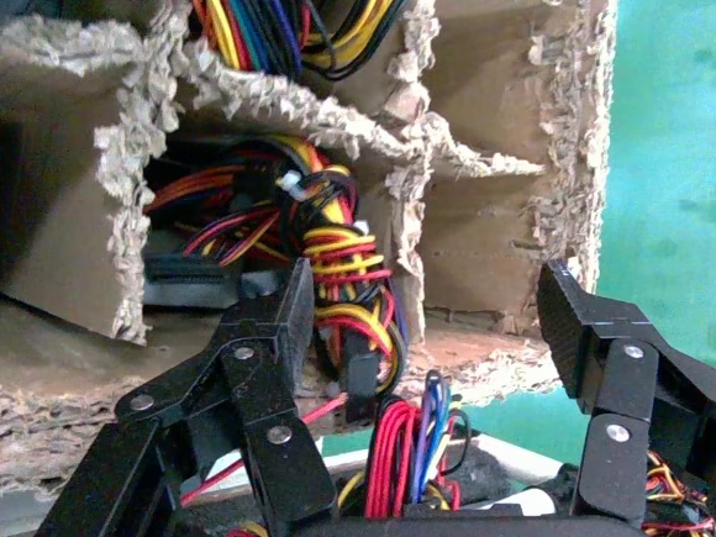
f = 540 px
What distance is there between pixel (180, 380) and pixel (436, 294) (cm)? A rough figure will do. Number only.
23
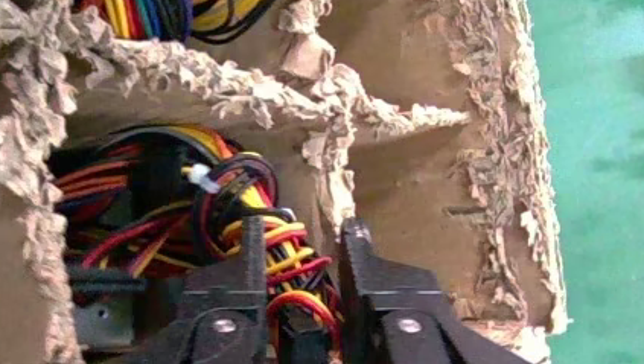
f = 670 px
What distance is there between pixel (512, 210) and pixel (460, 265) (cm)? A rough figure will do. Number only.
3
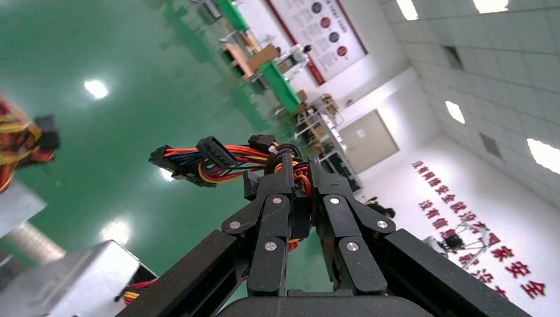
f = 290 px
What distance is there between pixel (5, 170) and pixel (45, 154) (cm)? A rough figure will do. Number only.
4
